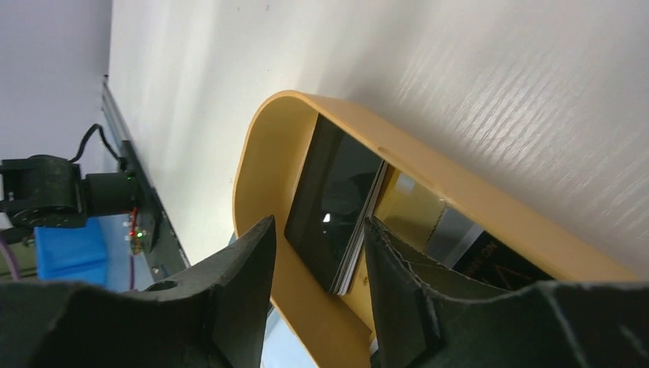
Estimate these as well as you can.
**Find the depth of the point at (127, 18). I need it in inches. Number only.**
19.9

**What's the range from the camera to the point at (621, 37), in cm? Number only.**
9.9

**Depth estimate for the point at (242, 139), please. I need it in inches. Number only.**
10.5

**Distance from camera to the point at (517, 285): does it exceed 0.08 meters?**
Yes

